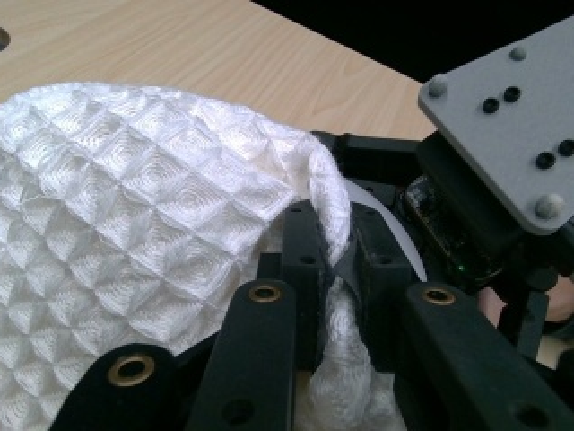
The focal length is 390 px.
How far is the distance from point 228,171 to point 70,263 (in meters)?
0.05

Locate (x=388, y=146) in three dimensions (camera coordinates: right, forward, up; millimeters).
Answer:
(45, 171, 31)

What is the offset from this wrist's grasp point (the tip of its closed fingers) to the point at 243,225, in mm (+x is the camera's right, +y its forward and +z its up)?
(-24, -10, 5)

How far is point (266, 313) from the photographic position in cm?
6.6

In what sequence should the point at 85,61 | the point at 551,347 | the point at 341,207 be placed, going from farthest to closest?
the point at 85,61, the point at 551,347, the point at 341,207

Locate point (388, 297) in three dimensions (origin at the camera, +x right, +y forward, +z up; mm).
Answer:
(20, 78, -16)

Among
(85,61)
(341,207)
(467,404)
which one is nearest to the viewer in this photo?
(467,404)

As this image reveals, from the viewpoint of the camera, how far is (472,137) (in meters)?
0.11

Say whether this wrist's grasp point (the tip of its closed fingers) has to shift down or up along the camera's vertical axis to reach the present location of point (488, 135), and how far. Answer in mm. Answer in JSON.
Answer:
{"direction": "up", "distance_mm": 29}

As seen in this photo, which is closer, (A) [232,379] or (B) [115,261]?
(A) [232,379]

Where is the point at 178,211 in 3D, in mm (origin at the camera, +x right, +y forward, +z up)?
(-28, 102, 1)

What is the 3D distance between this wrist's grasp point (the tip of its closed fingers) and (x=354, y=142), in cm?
7.7

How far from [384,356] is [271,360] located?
33 millimetres

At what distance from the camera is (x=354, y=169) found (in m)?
0.18

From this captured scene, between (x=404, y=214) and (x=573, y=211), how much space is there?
7.2 cm

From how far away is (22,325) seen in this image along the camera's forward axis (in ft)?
0.37

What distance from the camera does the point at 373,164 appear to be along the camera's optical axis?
176mm

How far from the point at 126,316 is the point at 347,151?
0.378 feet

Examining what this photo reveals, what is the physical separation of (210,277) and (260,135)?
50mm

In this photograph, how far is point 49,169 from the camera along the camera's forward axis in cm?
11.1

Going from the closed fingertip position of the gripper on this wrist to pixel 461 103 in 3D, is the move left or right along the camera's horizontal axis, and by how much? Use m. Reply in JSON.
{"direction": "right", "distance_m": 0.038}

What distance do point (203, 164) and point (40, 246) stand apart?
52mm

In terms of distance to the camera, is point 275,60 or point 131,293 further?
point 275,60

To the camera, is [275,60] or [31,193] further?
[275,60]

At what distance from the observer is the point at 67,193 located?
10.6 centimetres

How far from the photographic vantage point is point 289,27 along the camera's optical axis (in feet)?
1.45

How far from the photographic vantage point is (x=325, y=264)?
0.09 m
